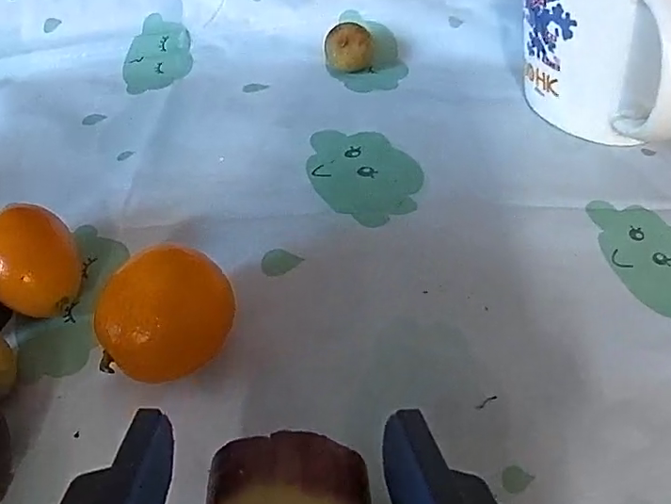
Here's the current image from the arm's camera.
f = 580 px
> Jaw opening for the small fruit seen at (x=165, y=312)?
~37 mm
> distance from camera to the small fruit seen at (x=165, y=312)?
~149 mm
